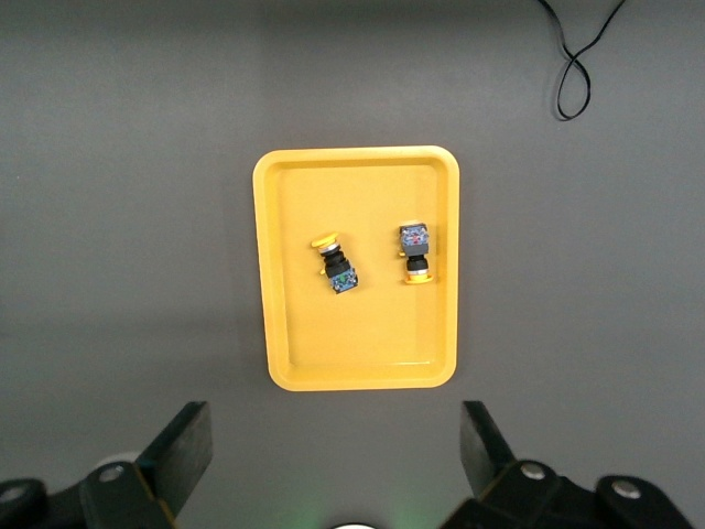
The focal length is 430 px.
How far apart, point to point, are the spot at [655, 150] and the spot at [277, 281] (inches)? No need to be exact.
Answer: approx 21 in
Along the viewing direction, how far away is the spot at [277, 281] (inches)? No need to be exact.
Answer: About 23 in from the camera.
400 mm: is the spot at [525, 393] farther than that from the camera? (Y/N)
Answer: Y.
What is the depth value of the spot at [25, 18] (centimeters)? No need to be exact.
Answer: The camera is 54 cm from the spot at [25, 18].
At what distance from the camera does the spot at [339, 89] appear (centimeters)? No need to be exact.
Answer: It's roughly 55 cm from the lens.
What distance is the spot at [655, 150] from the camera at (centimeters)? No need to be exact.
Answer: 56 cm from the camera.
